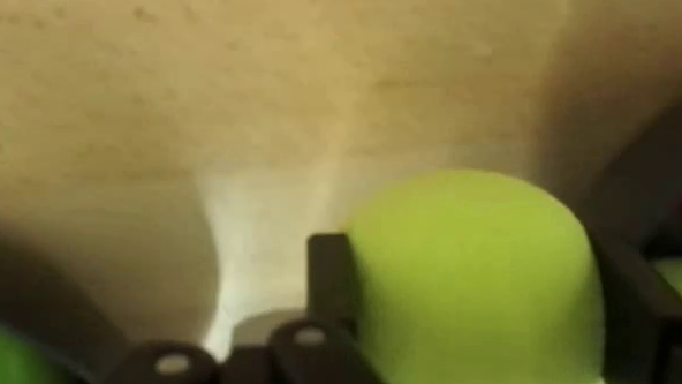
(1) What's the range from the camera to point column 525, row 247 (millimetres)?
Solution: Estimated at 152 millimetres.
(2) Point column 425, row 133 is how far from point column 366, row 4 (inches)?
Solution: My estimate is 1.5 inches.
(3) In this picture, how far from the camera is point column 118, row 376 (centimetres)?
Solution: Roughly 11.2 centimetres.
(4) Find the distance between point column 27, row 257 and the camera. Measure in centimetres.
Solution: 23.6 centimetres from the camera.
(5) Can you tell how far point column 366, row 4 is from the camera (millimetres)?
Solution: It's 214 millimetres away.
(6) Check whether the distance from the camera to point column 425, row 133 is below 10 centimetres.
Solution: No
